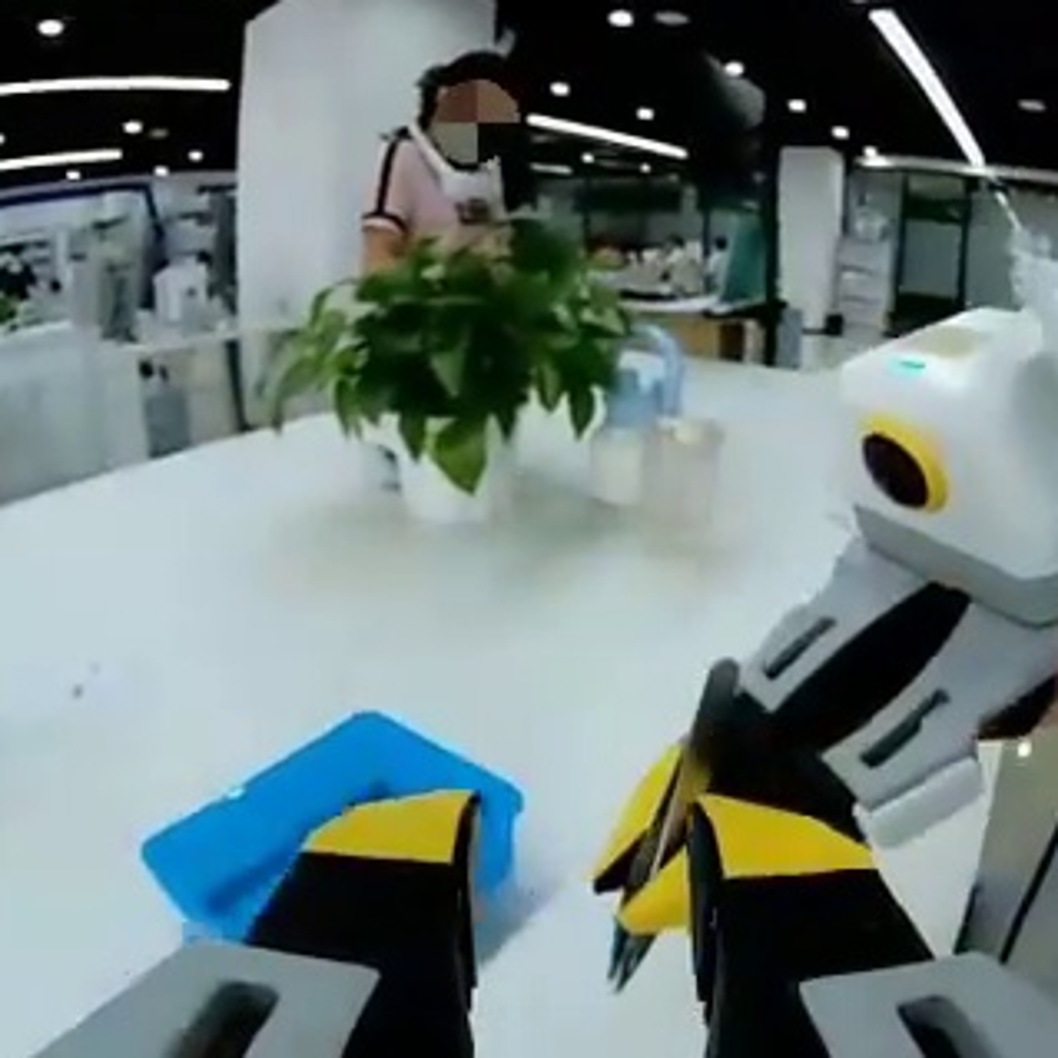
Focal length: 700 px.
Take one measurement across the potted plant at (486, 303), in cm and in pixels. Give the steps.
Physical size: about 27.6 cm
Opposite edges: (397, 449), (536, 223)
Size in pixels = sqrt((536 - 397)^2 + (449 - 223)^2) = 265 px
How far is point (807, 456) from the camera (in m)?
1.042
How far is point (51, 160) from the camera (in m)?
3.933
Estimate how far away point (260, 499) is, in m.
0.840
